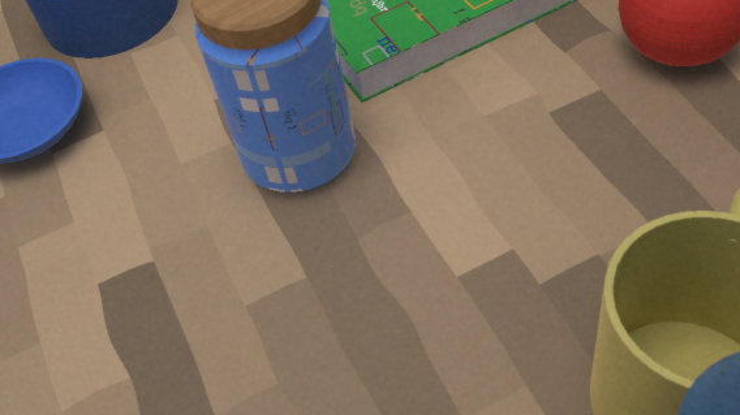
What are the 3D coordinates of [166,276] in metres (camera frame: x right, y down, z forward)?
(-0.104, 0.035, 0.460)

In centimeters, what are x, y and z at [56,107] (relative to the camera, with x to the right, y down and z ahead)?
(-19.0, -6.1, 54.3)

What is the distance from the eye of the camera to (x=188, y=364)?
0.43 meters

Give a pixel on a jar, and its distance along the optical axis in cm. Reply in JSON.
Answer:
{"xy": [275, 66], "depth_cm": 40.7}

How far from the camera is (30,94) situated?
552mm

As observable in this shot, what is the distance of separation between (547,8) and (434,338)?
233mm

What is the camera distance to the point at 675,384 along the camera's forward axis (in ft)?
1.00

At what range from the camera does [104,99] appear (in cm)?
54.8

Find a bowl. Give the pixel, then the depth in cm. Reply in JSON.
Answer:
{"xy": [14, 111], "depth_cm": 54.6}

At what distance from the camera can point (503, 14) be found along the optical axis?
0.53 meters

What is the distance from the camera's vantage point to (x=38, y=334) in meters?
0.45

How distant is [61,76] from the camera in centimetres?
54.3

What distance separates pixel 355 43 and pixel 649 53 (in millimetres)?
162

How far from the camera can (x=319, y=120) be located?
44.4 centimetres
